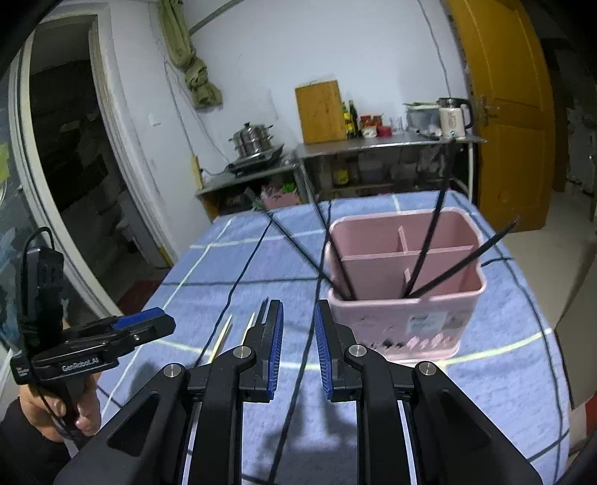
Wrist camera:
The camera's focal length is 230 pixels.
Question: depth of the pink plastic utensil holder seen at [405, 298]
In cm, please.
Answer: Maybe 17.4 centimeters.

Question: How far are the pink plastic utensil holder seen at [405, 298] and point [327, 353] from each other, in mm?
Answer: It's about 122 millimeters.

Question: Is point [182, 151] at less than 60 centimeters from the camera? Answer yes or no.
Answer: no

